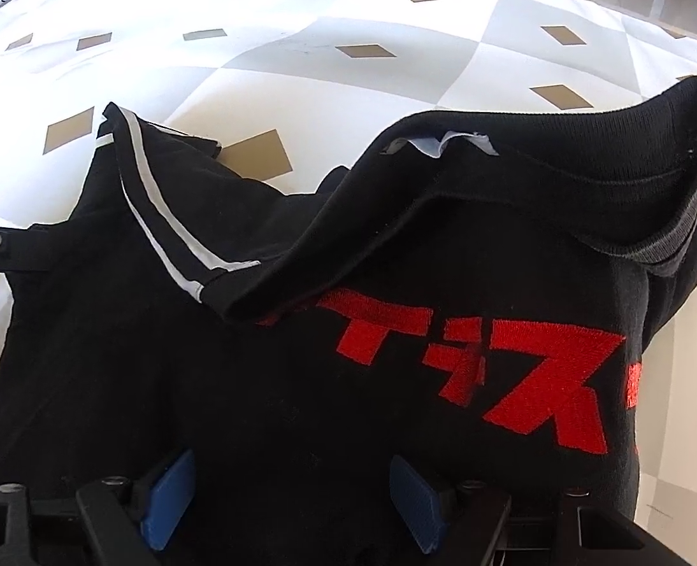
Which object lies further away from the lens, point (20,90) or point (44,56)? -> point (44,56)
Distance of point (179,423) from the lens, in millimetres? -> 150
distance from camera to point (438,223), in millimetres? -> 132
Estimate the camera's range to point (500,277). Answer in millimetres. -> 120
